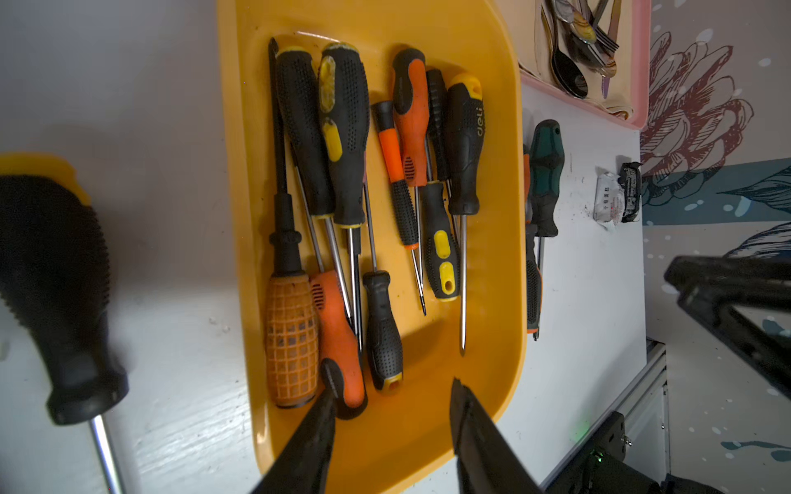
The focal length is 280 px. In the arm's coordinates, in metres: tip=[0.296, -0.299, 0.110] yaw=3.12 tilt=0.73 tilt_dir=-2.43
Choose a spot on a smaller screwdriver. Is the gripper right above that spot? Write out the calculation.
Smaller screwdriver: at (383, 338)
Going straight down, the gripper lands at: (321, 336)
Gap right in the image ≈ 0.038 m
Gap up in the image ≈ -0.007 m
Image right, in the arm's axes = (cos(yaw), sin(yaw)) = (cos(3.12), sin(3.12)) = (-1.000, 0.022)
Image up, in the arm's axes = (-sin(yaw), cos(yaw)) = (-0.022, -1.000)
Move = gap right × image right + gap up × image up = 0.038 × (-1.000, 0.022) + (-0.007) × (-0.022, -1.000) = (-0.038, 0.008) m
New position = tip + move = (0.296, -0.299) + (-0.038, 0.008) = (0.258, -0.291) m
Distance to move = √((-0.038)² + 0.008²) = 0.039 m
Lined up (within 0.02 m)? 0.039 ≥ 0.02, so no
